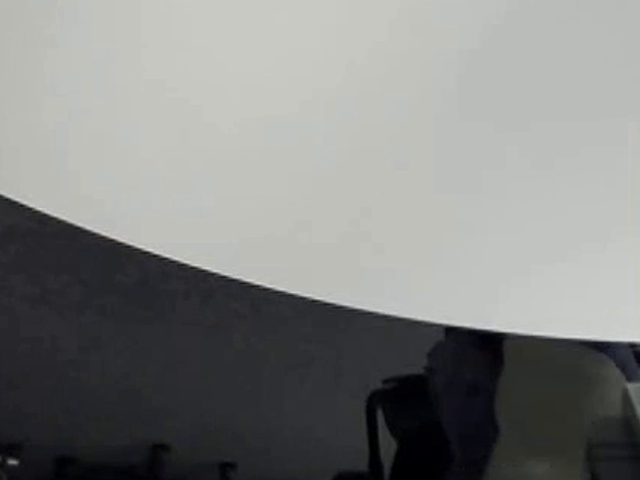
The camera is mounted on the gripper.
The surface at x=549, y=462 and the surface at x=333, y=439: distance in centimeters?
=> 222 centimeters
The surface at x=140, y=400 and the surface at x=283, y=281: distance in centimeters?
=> 257 centimeters
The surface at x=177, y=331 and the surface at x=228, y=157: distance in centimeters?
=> 218 centimeters
